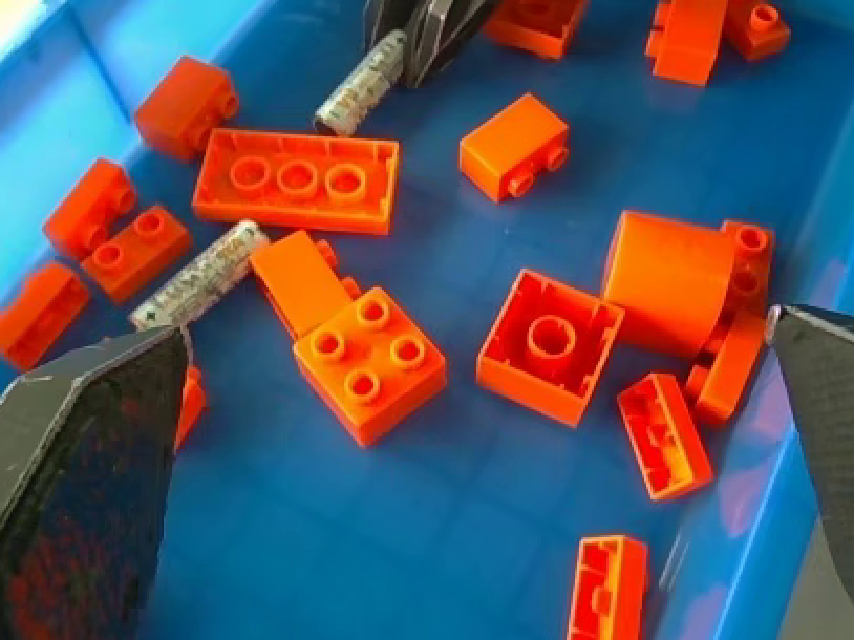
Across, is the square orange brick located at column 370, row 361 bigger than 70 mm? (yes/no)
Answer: No.
